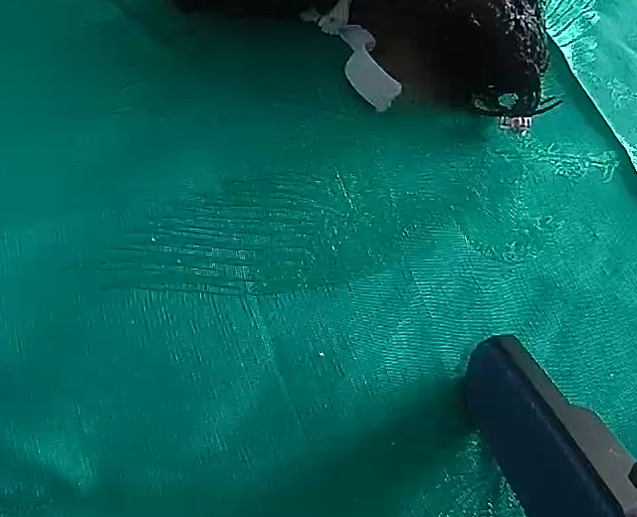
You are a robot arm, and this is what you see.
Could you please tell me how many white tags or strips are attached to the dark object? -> Just one.
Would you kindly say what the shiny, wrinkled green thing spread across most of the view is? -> It looks like a green cloth or sheet covering the surface.
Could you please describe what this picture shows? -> A dark, textured object with a white strip hanging from it rests at the top of a wrinkled, shiny green covering, while a dark gripper finger reaches in from the lower right.
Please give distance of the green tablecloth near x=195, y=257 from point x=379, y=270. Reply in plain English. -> The distance is about 4 cm.
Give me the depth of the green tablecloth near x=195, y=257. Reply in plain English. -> It's 13 cm away.
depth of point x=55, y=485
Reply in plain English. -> Looks like 10 cm.
